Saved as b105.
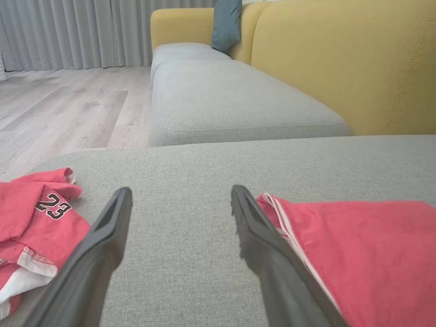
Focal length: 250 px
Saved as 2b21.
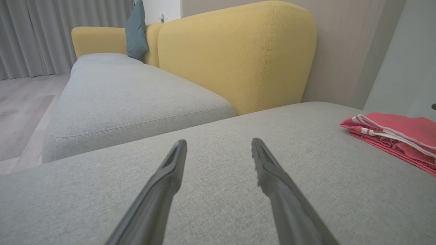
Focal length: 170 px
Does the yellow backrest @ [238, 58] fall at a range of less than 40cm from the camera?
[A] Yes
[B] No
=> [B]
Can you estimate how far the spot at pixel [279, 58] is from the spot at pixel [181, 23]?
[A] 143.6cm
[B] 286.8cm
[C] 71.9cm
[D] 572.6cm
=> [C]
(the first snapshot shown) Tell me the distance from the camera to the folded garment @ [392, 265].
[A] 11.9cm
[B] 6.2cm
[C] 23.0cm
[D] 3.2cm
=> [C]
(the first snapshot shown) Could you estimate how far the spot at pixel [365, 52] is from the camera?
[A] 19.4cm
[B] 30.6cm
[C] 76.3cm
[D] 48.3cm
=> [C]
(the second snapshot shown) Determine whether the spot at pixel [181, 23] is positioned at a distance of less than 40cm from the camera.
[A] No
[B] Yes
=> [A]
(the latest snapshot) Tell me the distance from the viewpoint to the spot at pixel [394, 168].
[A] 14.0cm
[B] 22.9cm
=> [B]
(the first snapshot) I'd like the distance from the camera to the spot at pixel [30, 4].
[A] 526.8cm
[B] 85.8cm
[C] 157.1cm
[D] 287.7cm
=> [D]
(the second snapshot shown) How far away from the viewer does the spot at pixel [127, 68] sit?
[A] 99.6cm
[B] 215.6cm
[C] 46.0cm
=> [A]
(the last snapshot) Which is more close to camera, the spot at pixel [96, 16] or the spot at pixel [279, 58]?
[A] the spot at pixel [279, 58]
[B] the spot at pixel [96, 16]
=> [A]
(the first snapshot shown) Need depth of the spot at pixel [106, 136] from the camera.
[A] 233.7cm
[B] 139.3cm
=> [B]
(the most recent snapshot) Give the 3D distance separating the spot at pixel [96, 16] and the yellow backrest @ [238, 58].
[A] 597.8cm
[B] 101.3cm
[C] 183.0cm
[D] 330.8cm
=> [D]
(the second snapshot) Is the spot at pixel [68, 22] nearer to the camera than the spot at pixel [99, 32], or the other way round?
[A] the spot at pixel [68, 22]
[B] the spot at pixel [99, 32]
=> [B]
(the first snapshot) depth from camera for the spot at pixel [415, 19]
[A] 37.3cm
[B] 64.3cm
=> [B]
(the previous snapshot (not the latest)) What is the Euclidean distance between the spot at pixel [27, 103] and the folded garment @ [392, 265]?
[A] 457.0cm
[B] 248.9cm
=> [B]
